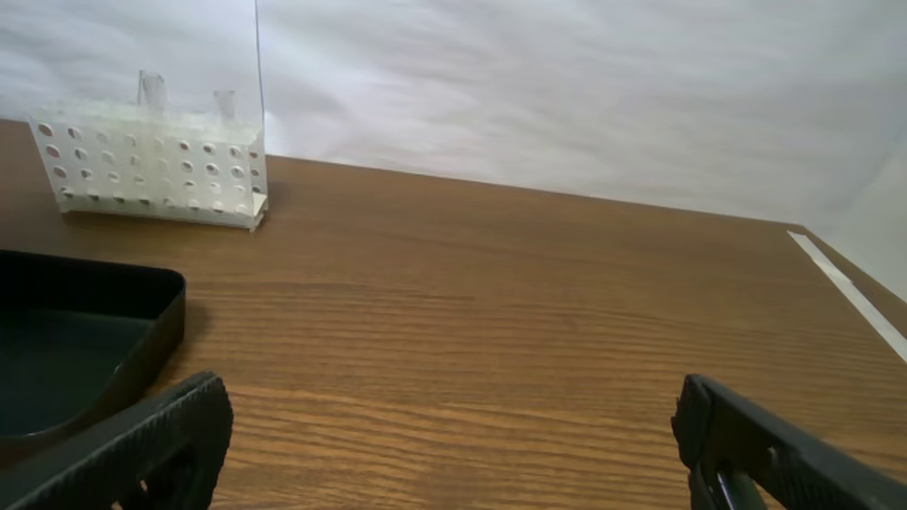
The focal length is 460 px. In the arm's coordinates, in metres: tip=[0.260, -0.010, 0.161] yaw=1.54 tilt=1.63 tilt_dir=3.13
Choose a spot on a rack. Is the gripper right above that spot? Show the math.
Rack: at (153, 169)
Going straight down, the gripper lands: below the image
Gap right in the image ~ -0.282 m
Gap up in the image ~ 0.309 m
Image right, in the arm's axes = (cos(yaw), sin(yaw)) = (cos(1.54), sin(1.54)) = (0.031, 1.000)
Image up, in the arm's axes = (-sin(yaw), cos(yaw)) = (-1.000, 0.031)
Move = gap right * image right + gap up * image up = -0.282 * (0.031, 1.000) + 0.309 * (-1.000, 0.031) = (-0.318, -0.272) m
Target = tip + move = (0.260, -0.010) + (-0.318, -0.272) = (-0.058, -0.282) m
Distance to move = sqrt((-0.318)**2 + (-0.272)**2) = 0.418 m
Lined up (within 0.02 m)? 0.418 >= 0.02, so no
